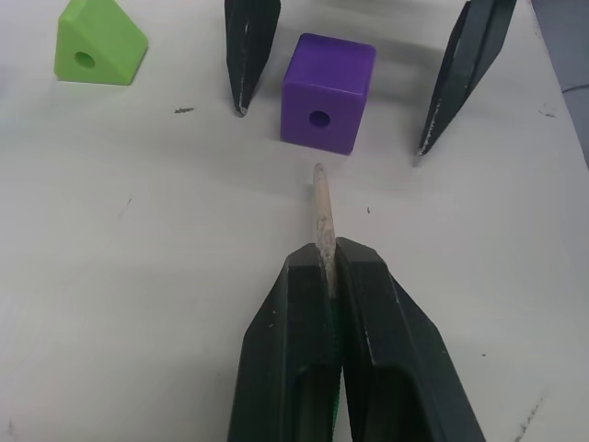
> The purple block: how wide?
~2.7 centimeters
